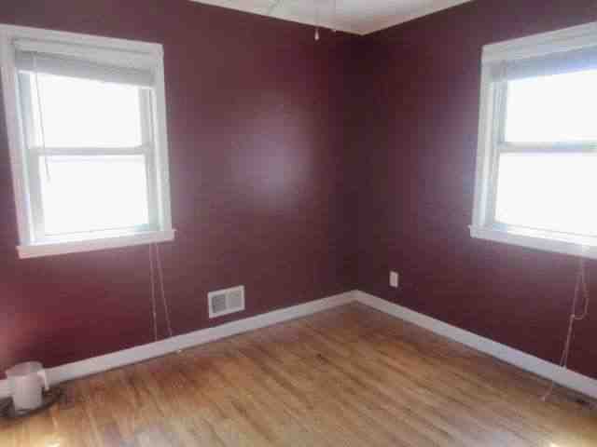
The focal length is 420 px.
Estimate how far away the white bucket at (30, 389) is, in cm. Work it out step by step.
Edge pixels: (22, 362), (33, 410)
Real size ≈ 27.7 cm
Size in the image = √((33 − 22)² + (410 − 362)²) = 49 px
Depth = focal length × real size ÷ size in the image = 420 × 27.7 ÷ 49 = 237.4 cm
